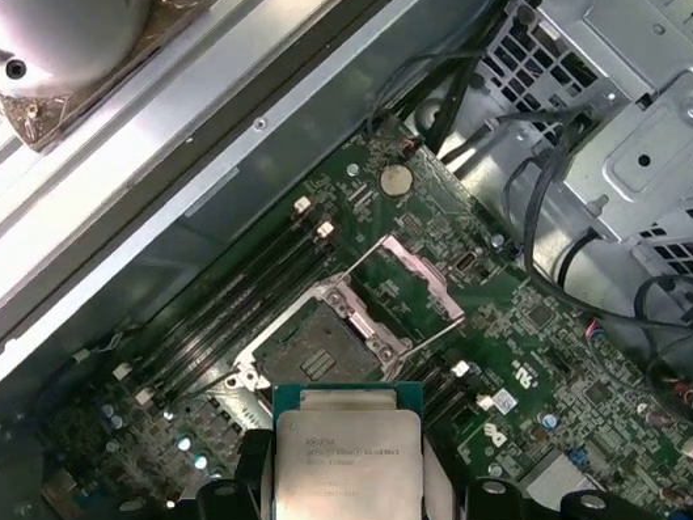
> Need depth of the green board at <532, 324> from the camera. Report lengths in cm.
~32.9 cm
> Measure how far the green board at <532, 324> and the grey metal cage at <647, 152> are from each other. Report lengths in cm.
~12.2 cm
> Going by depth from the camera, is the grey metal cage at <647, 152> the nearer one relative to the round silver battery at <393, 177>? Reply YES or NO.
YES
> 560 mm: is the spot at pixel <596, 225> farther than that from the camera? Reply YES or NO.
NO
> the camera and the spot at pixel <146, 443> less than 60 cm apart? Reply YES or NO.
YES
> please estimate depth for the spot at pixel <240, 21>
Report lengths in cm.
~35.8 cm
